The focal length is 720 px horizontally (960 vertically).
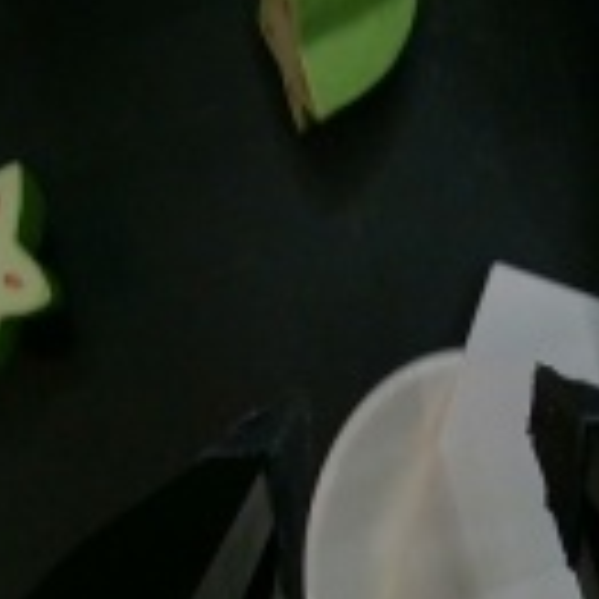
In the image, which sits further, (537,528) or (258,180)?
(258,180)

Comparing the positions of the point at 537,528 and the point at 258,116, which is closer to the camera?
the point at 537,528

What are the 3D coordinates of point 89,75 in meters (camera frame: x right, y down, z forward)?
(-0.076, -0.061, 0.275)

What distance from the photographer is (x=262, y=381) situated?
0.806 feet

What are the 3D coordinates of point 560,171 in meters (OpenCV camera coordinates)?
(0.089, -0.033, 0.238)

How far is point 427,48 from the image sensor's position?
0.829 feet

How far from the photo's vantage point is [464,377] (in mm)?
229

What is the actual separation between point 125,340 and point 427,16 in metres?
0.136

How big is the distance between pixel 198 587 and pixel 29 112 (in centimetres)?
22.7

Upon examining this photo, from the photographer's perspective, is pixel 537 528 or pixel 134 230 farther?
pixel 134 230

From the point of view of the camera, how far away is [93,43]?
27.6cm

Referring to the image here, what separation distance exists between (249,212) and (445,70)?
78 mm

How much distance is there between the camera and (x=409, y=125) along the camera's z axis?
0.250 metres

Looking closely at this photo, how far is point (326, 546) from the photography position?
0.229 metres

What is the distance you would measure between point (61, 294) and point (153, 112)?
2.30 inches

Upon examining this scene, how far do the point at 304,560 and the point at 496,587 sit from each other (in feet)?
0.202

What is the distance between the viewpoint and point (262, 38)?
26.5 centimetres

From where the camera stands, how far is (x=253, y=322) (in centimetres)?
24.9

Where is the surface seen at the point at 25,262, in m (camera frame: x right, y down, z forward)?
(-0.087, -0.009, 0.241)

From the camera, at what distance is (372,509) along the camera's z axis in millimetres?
229

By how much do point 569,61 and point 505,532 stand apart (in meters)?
0.123
